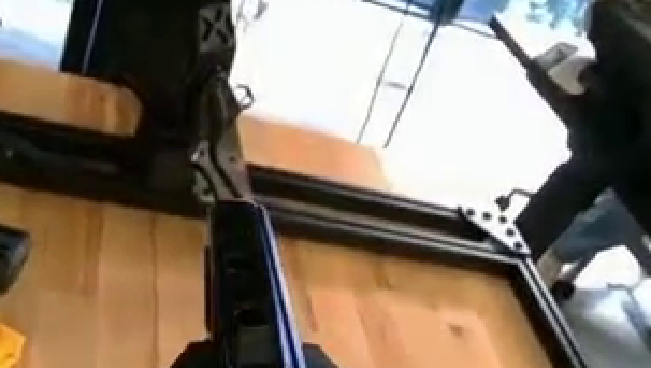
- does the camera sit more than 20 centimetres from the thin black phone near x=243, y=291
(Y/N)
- N.
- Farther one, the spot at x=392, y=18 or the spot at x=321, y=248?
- The spot at x=392, y=18.
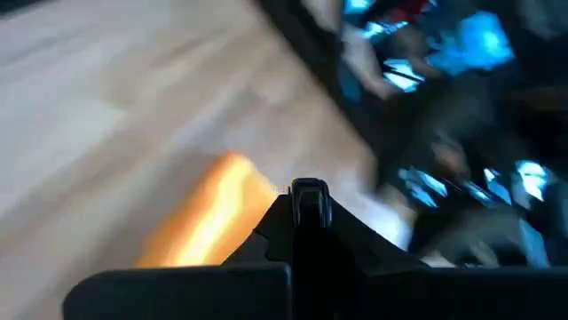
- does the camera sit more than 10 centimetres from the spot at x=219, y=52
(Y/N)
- Y.
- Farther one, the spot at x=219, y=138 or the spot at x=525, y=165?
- The spot at x=219, y=138.
